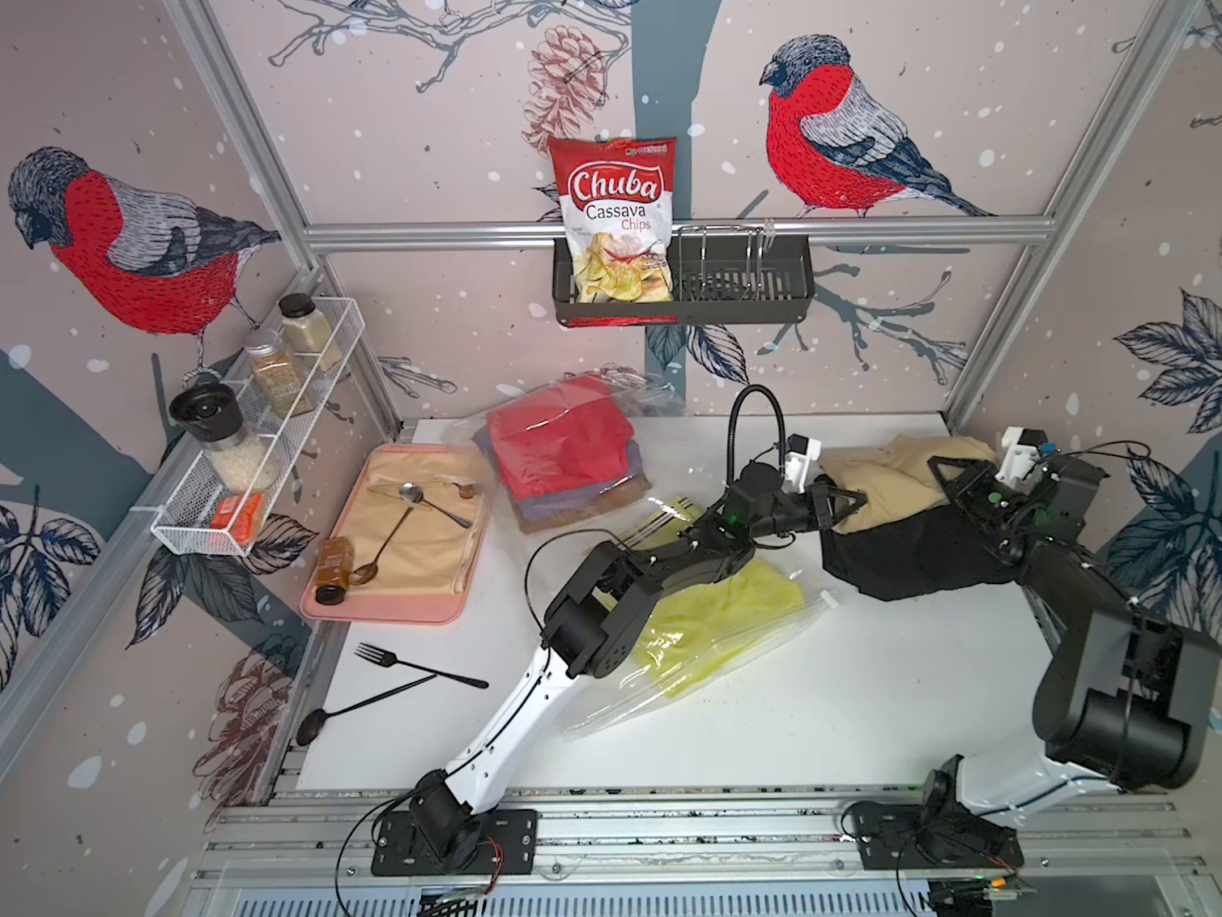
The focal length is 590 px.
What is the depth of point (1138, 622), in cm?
47.6
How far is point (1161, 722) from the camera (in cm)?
45.2
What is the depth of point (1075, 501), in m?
0.68
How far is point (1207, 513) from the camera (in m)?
0.72
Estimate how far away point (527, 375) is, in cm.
120.0
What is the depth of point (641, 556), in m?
0.69
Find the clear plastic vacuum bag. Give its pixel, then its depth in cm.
(557, 450), 105.9 cm
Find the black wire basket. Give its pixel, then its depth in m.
(723, 275), 1.094 m
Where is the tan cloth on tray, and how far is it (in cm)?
(418, 516), 107.8 cm
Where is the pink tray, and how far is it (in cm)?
(406, 547), 103.3 cm
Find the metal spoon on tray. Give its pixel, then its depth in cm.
(416, 496), 109.5 cm
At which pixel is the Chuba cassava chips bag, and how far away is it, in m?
(618, 216), 0.838 m
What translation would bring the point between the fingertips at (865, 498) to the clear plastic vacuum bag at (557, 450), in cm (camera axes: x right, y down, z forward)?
-49.3, -7.8, 16.1
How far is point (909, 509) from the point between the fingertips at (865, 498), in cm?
6.5
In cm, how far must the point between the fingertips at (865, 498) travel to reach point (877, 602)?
18.1
